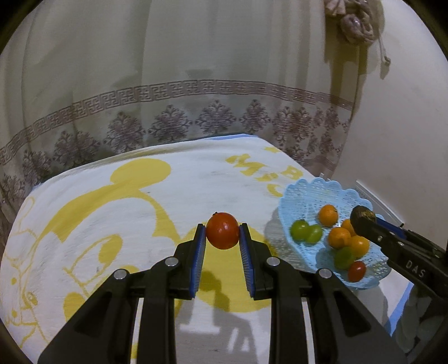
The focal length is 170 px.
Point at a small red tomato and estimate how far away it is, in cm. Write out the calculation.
Pixel: (221, 229)
Opposite edges: (222, 212), (222, 249)
Size in pixels = 249 − 212 = 37 px
Physical size ≈ 2.7 cm
Depth = focal length × physical size / size in pixels = 170 × 2.7 / 37 = 12.4 cm
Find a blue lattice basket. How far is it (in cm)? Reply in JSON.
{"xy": [302, 200], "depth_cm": 27.7}
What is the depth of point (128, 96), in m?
0.392
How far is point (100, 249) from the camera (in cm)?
21.0
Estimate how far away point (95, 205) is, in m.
0.274
